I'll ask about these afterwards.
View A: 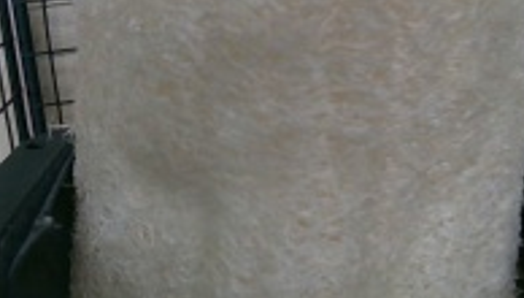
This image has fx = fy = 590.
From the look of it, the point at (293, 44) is 6.4 cm from the camera.
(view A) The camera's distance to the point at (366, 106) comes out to 6.7 cm.
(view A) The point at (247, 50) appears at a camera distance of 6.4 cm.
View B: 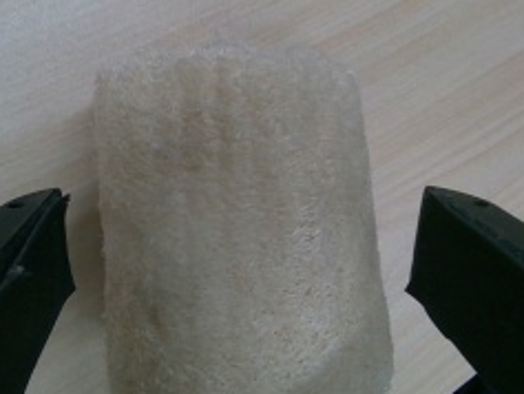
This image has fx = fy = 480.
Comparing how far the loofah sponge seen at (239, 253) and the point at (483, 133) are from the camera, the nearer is the loofah sponge seen at (239, 253).
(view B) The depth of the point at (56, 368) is 13.4 cm.
